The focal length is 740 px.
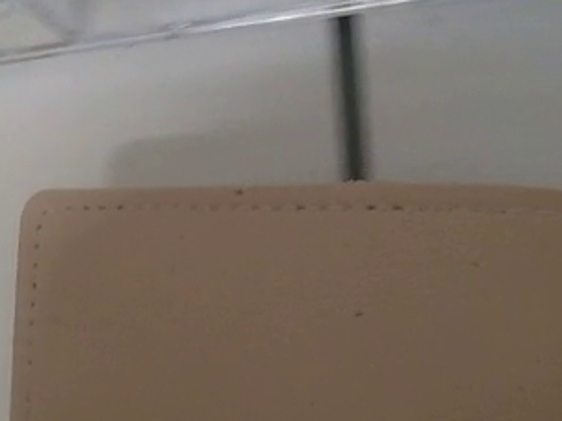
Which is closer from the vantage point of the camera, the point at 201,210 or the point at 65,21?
the point at 201,210

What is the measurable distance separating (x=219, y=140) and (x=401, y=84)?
0.095ft

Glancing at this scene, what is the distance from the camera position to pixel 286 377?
93 mm

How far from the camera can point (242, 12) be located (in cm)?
12.0

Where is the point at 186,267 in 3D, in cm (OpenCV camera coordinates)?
(-1.3, 0.8, 10.0)

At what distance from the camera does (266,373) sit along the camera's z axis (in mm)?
94

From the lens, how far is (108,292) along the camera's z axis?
0.328 feet

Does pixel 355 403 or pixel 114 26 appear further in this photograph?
pixel 114 26

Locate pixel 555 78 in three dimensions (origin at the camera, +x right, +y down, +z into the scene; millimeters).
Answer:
(36, -17, 105)

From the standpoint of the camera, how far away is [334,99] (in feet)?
0.375

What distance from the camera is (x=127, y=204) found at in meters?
0.102

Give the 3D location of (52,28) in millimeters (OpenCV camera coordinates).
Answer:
(-41, -32, 131)

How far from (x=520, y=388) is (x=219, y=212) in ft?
0.143

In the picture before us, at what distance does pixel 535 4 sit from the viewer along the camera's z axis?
0.352 ft

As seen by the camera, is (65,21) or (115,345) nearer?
(115,345)

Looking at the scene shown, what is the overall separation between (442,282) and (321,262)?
15 mm

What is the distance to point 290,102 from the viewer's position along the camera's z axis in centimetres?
11.6

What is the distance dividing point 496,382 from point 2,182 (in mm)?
92

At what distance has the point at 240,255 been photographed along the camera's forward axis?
0.099 m

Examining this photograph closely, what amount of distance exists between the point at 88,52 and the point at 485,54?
0.066 m

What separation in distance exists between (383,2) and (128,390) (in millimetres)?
67
